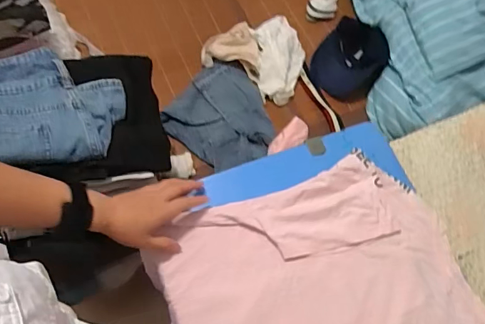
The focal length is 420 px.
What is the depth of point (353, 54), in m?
1.07
